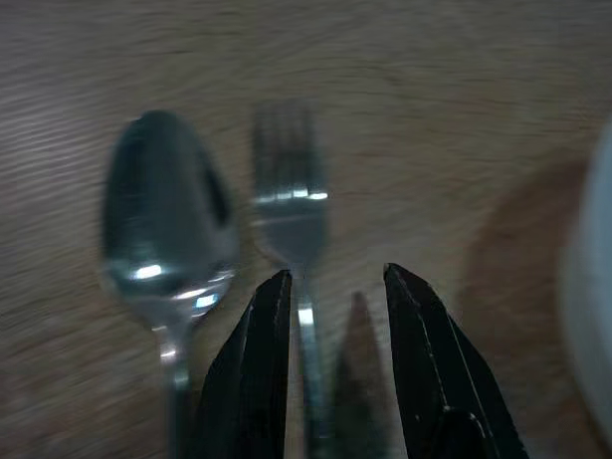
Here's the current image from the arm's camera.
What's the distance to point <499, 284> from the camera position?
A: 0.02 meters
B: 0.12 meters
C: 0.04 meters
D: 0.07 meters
B: 0.12 meters
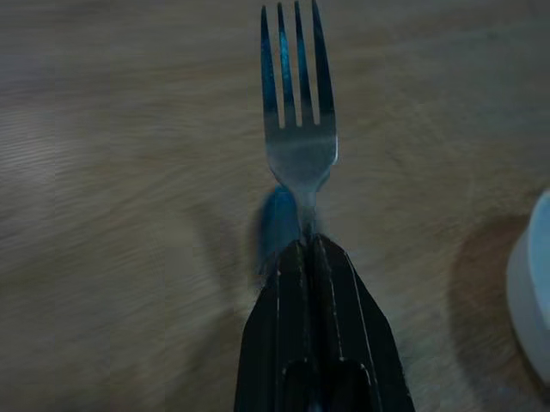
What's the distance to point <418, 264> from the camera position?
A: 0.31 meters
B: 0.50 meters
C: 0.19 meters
C: 0.19 meters
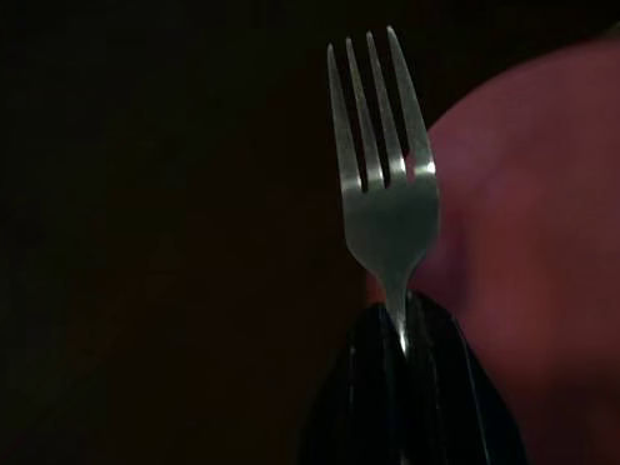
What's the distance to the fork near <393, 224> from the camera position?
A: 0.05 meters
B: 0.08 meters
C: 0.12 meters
C: 0.12 meters
